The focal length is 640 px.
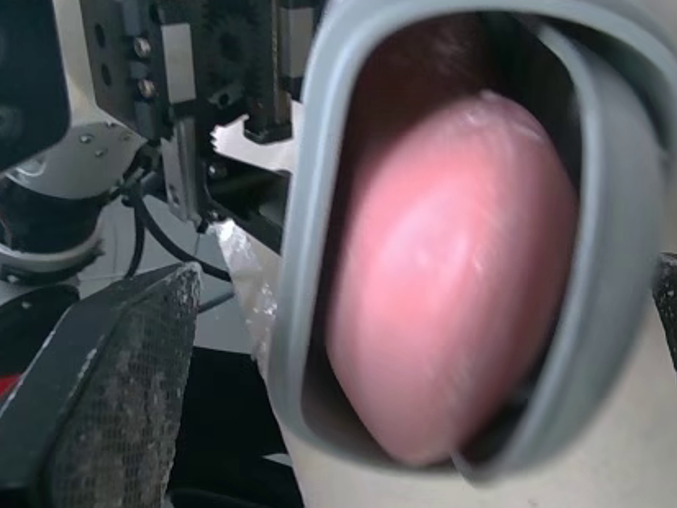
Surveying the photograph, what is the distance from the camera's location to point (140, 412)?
76mm

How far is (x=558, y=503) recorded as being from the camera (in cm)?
15.0

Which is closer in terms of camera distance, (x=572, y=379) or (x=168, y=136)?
(x=572, y=379)

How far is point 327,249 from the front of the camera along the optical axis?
0.076 metres

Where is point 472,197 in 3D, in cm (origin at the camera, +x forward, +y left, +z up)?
(6.1, -1.3, 0.5)

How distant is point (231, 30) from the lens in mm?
151

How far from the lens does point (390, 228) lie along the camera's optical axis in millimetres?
68

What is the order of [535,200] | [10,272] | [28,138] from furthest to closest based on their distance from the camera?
[10,272], [28,138], [535,200]

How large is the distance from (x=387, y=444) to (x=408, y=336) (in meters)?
0.015

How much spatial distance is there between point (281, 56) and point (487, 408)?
0.111 m

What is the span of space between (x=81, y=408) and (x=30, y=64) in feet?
0.334

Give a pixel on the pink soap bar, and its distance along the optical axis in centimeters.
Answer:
(445, 282), 6.2 centimeters

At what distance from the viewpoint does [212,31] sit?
14.9 centimetres

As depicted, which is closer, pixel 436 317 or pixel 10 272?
pixel 436 317

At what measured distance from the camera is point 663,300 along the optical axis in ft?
0.300

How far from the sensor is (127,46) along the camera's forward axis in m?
0.149

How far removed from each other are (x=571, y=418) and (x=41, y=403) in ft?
0.183

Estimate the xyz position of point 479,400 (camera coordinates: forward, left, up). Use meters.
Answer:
(0.066, -0.014, -0.015)
